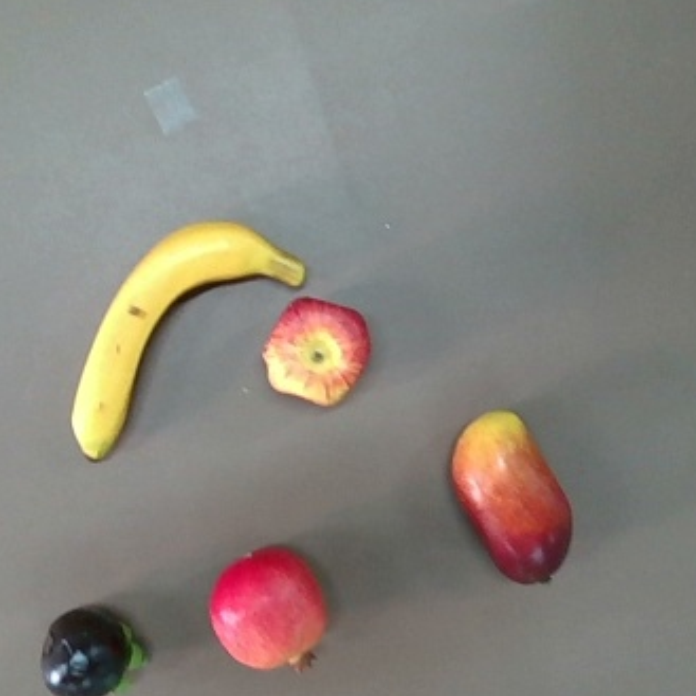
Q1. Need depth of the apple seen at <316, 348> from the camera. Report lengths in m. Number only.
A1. 0.502

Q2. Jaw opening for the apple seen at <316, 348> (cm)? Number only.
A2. 6.2

